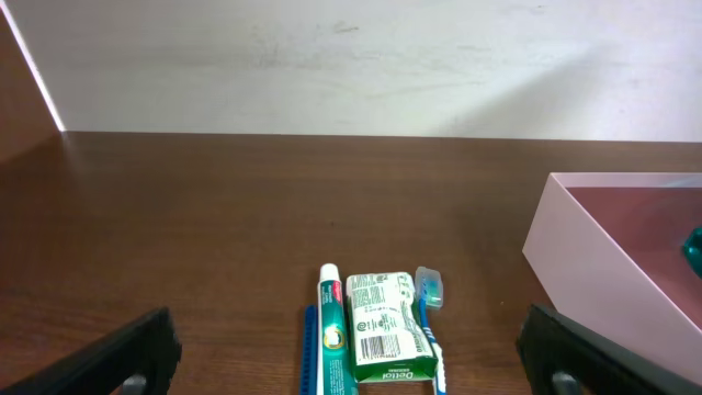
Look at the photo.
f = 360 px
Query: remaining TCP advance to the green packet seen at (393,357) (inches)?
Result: 3.7 inches
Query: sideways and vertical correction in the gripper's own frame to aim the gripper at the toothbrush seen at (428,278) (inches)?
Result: right: 2.7 inches, down: 5.2 inches
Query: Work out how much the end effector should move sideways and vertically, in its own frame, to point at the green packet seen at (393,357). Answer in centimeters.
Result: right: 2.8 centimeters, down: 12.4 centimeters
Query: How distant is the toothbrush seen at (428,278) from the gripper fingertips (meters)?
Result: 0.239 meters
